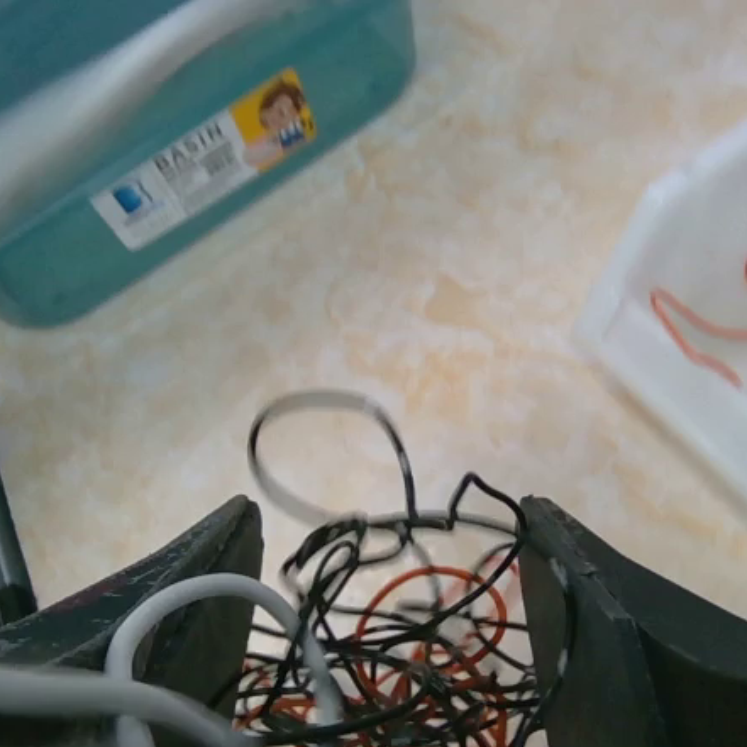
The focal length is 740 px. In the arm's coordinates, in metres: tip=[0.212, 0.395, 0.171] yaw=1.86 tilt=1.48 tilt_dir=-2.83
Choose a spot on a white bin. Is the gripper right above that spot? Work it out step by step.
White bin: pixel (724, 210)
Going straight down, the gripper lands at: (495, 685)
Gap right in the picture ≈ 0.108 m
Gap up in the picture ≈ 0.152 m
Picture right, in the arm's axes = (cos(yaw), sin(yaw)) = (cos(1.86), sin(1.86)) = (-0.285, 0.958)
Picture up, in the arm's axes = (-sin(yaw), cos(yaw)) = (-0.958, -0.285)
Move = gap right · picture right + gap up · picture up = 0.108 · (-0.285, 0.958) + 0.152 · (-0.958, -0.285) = (-0.176, 0.060) m
New position = tip + move = (0.212, 0.395) + (-0.176, 0.060) = (0.036, 0.455) m
Length of the move = √((-0.176)² + 0.060²) = 0.186 m
Lined up (within 0.02 m)? 0.186 ≥ 0.02, so no
